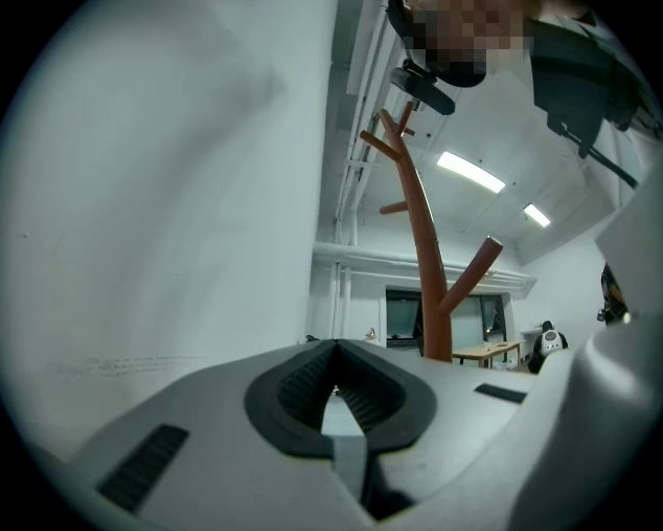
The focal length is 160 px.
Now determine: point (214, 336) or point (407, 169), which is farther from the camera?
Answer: point (407, 169)
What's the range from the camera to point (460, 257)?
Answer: 8.0 ft
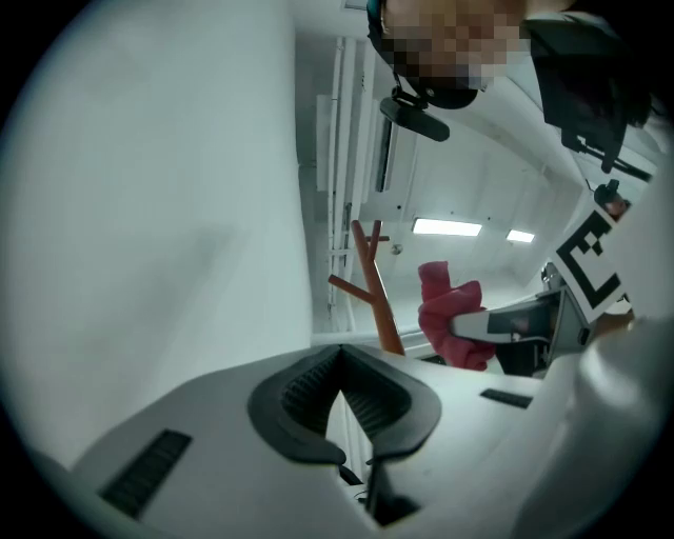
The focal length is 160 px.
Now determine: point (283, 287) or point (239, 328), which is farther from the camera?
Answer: point (283, 287)
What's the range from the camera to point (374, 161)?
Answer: 4.2 ft
